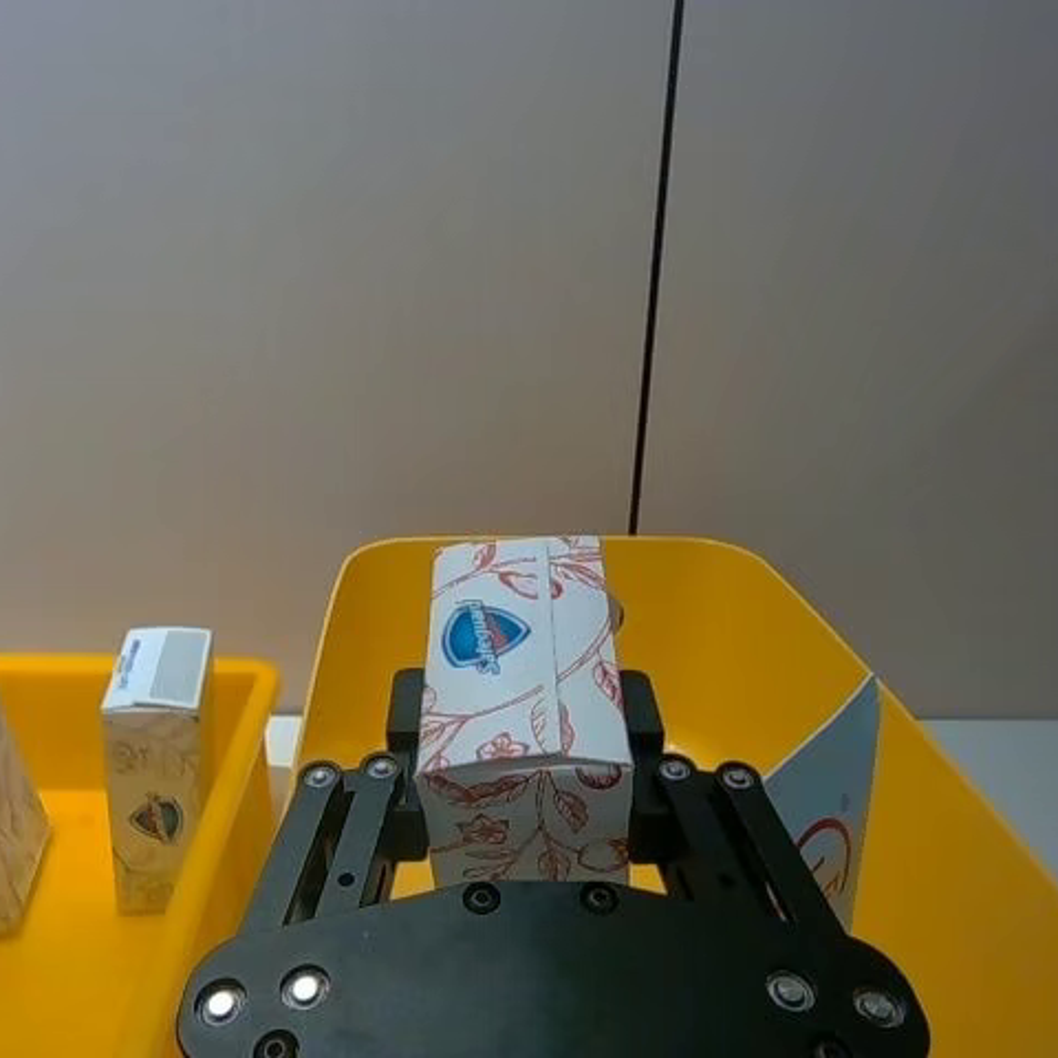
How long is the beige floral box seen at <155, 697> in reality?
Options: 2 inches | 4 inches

4 inches

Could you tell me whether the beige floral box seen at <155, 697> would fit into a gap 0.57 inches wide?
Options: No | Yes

No

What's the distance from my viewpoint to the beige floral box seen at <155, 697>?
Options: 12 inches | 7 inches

12 inches

